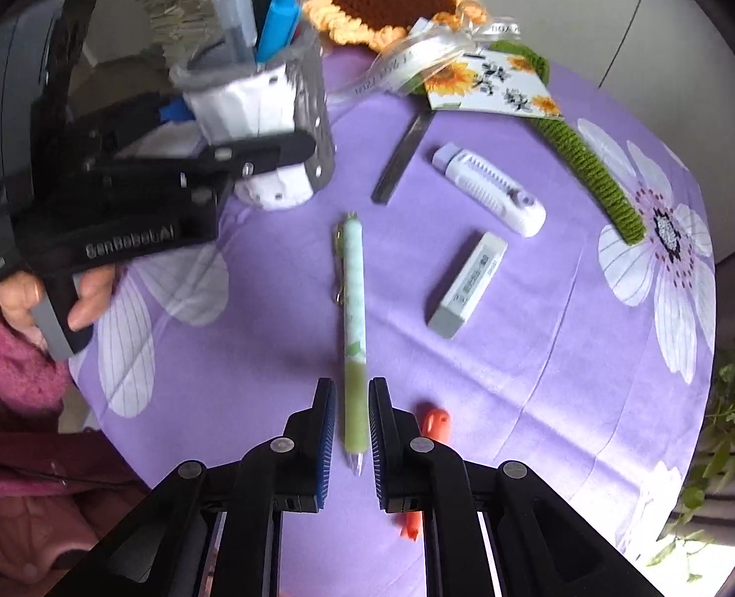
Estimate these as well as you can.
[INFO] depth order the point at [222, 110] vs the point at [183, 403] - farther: The point at [183, 403].
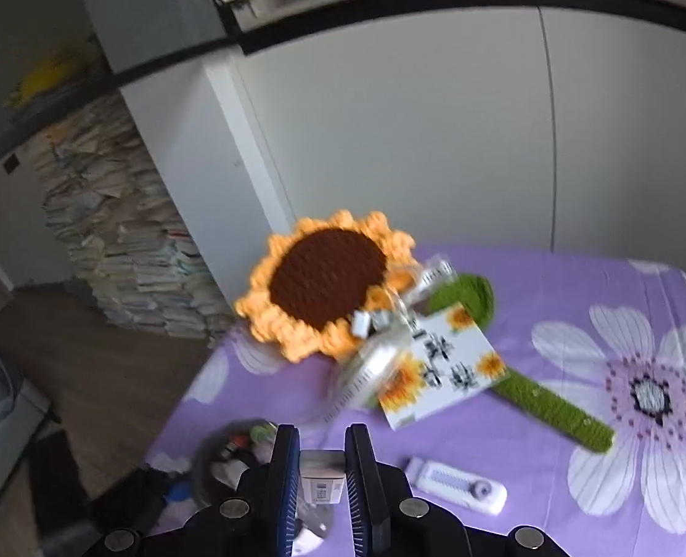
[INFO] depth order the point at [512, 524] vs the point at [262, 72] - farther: The point at [262, 72].
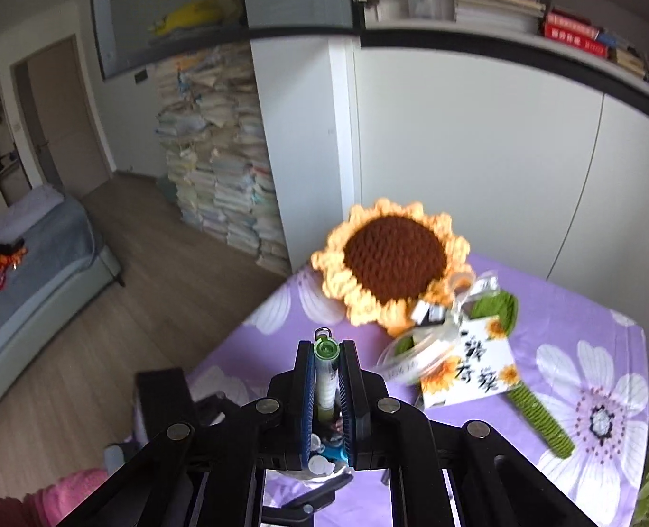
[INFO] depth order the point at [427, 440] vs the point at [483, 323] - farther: The point at [483, 323].
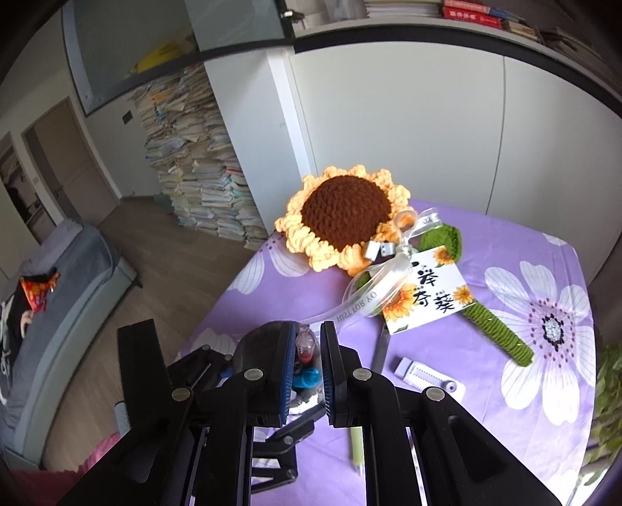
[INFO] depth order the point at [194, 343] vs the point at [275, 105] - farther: The point at [275, 105].
